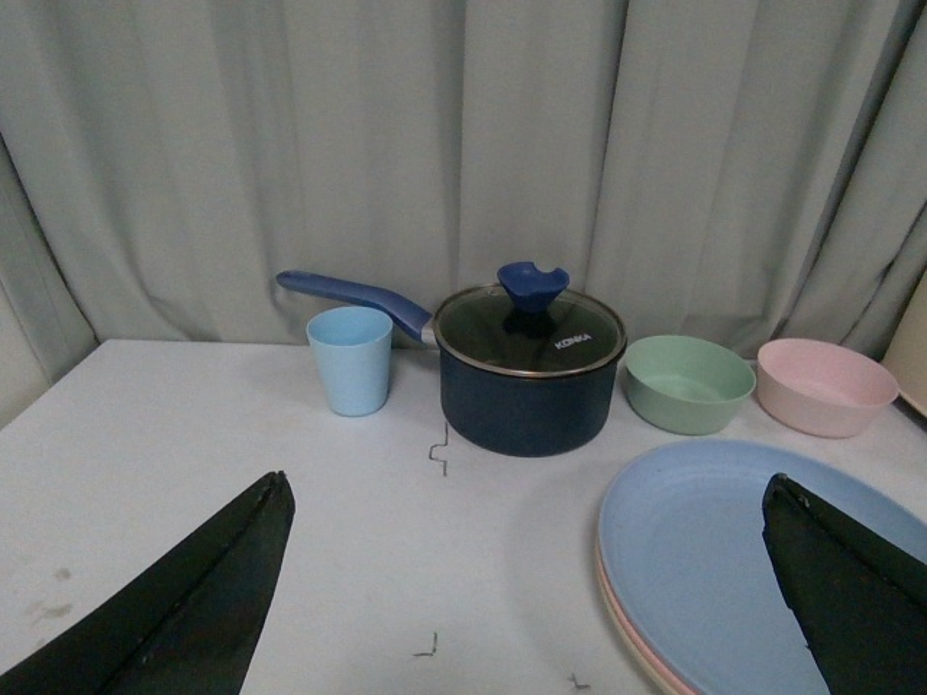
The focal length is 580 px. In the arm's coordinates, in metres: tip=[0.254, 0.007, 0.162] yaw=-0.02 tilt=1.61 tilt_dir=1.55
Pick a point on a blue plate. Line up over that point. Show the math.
Blue plate: pixel (687, 563)
Spot straight below the gripper: below the image
Offset right in the image ≈ 0.151 m
Offset up in the image ≈ 0.199 m
Image right, in the arm's axes = (cos(yaw), sin(yaw)) = (cos(-0.02), sin(-0.02)) = (1.000, -0.020)
Image up, in the arm's axes = (-sin(yaw), cos(yaw)) = (0.020, 1.000)
Move = offset right × image right + offset up × image up = 0.151 × (1.000, -0.020) + 0.199 × (0.020, 1.000) = (0.155, 0.196) m
Goal = tip + move = (0.254, 0.007) + (0.155, 0.196) = (0.409, 0.203) m
Length of the move = √(0.155² + 0.196²) = 0.250 m
Already lined up (within 0.02 m)? 0.250 ≥ 0.02, so no
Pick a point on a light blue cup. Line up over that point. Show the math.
Light blue cup: pixel (365, 384)
Spot straight below the gripper: below the image
Offset right in the image ≈ -0.089 m
Offset up in the image ≈ 0.368 m
Image right, in the arm's axes = (cos(yaw), sin(yaw)) = (cos(-0.02), sin(-0.02)) = (1.000, -0.020)
Image up, in the arm's axes = (-sin(yaw), cos(yaw)) = (0.020, 1.000)
Move = offset right × image right + offset up × image up = -0.089 × (1.000, -0.020) + 0.368 × (0.020, 1.000) = (-0.082, 0.370) m
Goal = tip + move = (0.254, 0.007) + (-0.082, 0.370) = (0.172, 0.377) m
Length of the move = √((-0.082)² + 0.370²) = 0.379 m
Already lined up (within 0.02 m)? 0.379 ≥ 0.02, so no
